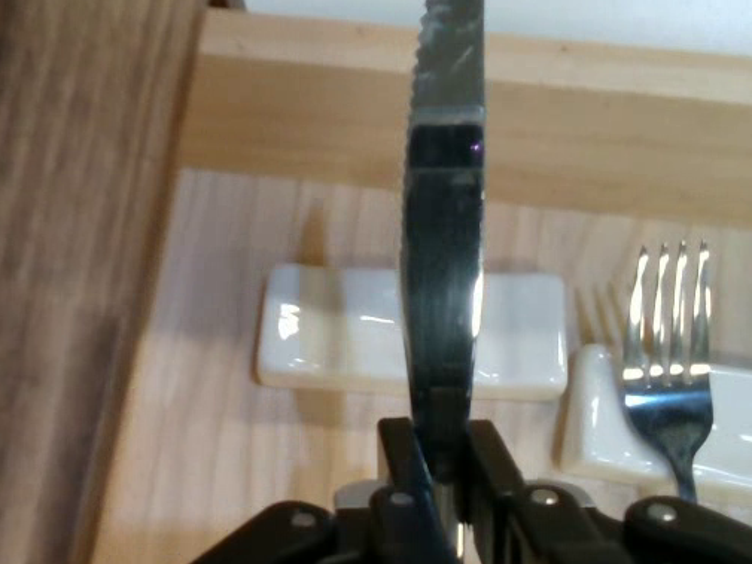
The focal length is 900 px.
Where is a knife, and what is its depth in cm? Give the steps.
Pixel: (443, 241)
Opposite edges: (402, 221), (482, 223)
Apparent size = √((482 - 402)² + (223 - 221)²) = 80 px
Real size ≈ 1.3 cm
Distance from the camera = focal length × real size / apparent size = 900 × 1.3 / 80 = 14.6 cm
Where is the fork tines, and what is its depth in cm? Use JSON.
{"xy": [670, 331], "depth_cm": 29.8}
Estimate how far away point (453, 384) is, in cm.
16.3
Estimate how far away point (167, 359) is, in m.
0.338
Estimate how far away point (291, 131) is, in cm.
31.3
